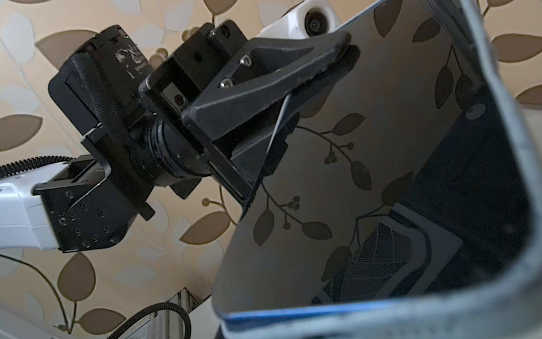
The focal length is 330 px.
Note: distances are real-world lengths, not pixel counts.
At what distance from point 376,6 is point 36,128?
618mm

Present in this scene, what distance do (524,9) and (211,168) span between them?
1.960 feet

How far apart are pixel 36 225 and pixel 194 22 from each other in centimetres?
45.7

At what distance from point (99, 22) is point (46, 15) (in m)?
0.08

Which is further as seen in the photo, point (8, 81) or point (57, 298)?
point (57, 298)

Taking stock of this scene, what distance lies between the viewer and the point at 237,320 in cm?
7.3

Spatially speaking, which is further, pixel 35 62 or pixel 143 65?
pixel 35 62

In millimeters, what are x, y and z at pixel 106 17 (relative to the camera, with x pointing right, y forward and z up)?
(-287, 547, 248)

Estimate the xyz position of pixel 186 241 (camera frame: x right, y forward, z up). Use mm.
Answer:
(-179, 689, -138)

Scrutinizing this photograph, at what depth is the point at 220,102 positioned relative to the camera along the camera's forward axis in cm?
16.8

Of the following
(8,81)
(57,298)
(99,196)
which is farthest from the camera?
(57,298)

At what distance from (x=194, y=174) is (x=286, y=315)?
15.8cm

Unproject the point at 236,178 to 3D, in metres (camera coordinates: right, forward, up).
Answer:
(-0.020, 0.190, -0.004)

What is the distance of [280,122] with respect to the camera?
0.497 feet

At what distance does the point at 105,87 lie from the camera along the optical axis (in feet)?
0.70

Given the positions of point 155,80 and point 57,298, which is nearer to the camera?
point 155,80

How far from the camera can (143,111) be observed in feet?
0.72

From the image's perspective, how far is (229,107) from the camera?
16.9 cm

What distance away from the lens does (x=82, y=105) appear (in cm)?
22.7

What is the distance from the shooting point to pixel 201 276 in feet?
2.37

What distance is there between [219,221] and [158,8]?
404 mm

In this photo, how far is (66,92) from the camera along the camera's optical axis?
0.23 m

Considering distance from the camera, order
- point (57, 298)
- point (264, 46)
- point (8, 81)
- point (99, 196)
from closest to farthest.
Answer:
point (264, 46)
point (99, 196)
point (8, 81)
point (57, 298)
